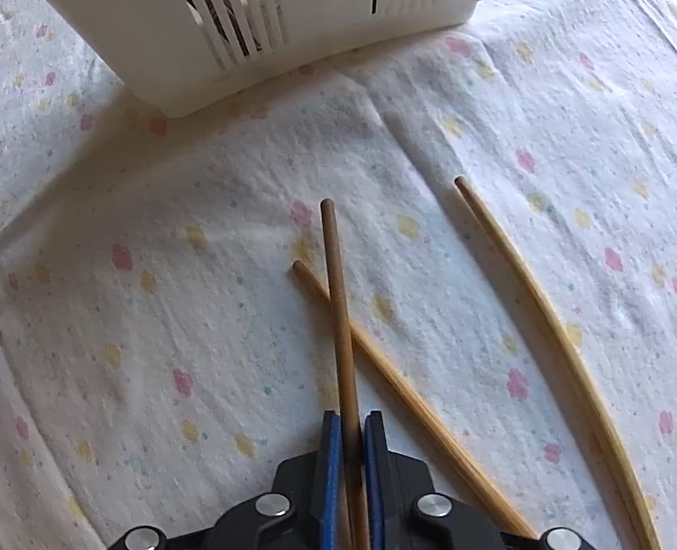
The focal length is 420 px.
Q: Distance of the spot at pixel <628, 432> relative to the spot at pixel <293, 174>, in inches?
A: Straight line: 6.1 inches.
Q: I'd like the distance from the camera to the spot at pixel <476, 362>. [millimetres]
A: The depth is 127 millimetres.
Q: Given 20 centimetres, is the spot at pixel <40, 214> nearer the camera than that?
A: yes
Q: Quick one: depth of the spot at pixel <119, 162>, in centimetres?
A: 14.1 centimetres from the camera.
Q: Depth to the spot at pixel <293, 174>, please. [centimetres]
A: It's 13.7 centimetres away.
